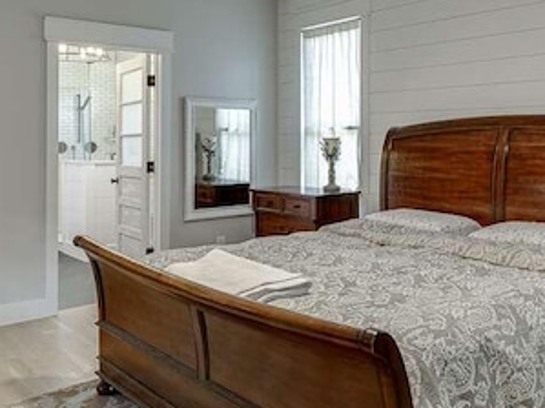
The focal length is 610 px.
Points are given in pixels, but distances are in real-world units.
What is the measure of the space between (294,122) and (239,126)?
1.70 feet

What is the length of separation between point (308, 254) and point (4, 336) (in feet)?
7.84

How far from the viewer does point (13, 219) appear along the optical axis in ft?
15.3

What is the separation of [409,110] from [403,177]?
1.80 ft

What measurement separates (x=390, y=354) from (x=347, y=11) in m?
4.01

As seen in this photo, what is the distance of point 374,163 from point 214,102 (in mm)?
1598

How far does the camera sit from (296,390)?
2.05 m

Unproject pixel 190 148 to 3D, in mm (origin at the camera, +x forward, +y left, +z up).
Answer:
(5451, 713, 507)

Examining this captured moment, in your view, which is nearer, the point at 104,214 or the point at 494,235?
the point at 494,235

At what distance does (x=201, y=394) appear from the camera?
101 inches

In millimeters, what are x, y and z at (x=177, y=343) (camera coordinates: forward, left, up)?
(2687, 388, -575)

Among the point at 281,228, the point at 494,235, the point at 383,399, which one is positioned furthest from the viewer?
the point at 281,228

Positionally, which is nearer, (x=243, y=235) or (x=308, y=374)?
(x=308, y=374)

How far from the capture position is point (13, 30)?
4.48m

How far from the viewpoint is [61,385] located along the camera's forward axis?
3.56 m

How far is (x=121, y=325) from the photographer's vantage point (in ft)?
10.4

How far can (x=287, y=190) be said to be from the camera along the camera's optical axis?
5132mm

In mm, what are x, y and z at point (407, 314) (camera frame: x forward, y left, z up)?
(2121, -472, -377)

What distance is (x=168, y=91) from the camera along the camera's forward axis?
528 cm

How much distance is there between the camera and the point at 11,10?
4.45m

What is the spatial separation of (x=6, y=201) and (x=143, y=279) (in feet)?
7.68

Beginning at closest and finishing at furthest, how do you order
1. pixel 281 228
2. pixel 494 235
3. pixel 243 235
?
pixel 494 235
pixel 281 228
pixel 243 235

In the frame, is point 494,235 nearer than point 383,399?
No
